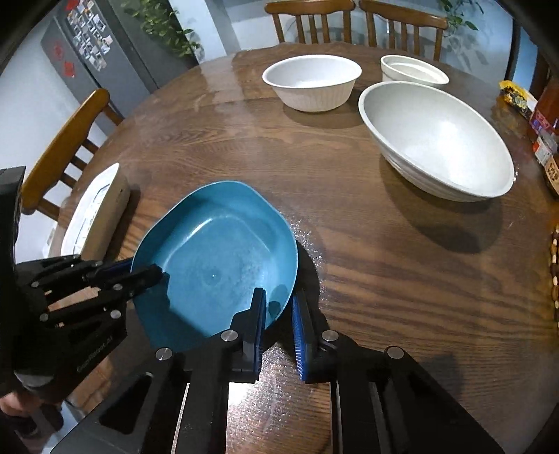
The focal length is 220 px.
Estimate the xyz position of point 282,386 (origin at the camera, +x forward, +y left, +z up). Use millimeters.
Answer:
(113, -3, -93)

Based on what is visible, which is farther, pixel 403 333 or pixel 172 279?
pixel 172 279

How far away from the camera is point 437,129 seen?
0.146 metres

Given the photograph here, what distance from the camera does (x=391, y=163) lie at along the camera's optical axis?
0.128 m

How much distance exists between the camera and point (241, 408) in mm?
110

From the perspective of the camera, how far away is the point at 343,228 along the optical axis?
151 mm

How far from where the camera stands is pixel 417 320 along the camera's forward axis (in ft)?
0.367

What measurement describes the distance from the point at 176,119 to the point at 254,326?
0.350m

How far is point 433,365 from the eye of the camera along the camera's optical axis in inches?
3.74

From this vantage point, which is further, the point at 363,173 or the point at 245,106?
the point at 245,106

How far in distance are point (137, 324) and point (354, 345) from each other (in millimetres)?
175

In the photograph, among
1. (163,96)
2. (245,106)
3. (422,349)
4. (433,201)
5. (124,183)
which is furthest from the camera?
(163,96)

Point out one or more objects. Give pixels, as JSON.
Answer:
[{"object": "fridge", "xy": [87, 59]}]

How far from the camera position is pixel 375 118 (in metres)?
0.143

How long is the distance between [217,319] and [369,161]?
18.0 cm

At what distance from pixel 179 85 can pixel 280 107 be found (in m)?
0.362

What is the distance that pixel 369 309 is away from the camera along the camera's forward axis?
12.3cm

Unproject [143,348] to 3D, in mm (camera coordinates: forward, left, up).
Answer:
(140, 113, -93)
